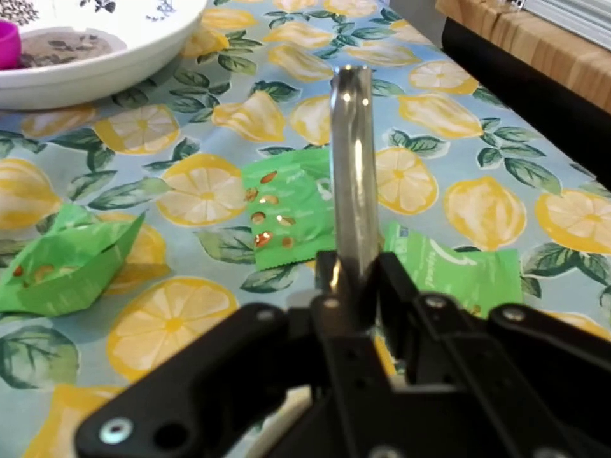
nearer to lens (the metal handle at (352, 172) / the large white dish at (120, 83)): The metal handle.
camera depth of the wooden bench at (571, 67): 18 inches.
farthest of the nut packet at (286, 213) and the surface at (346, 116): The nut packet at (286, 213).
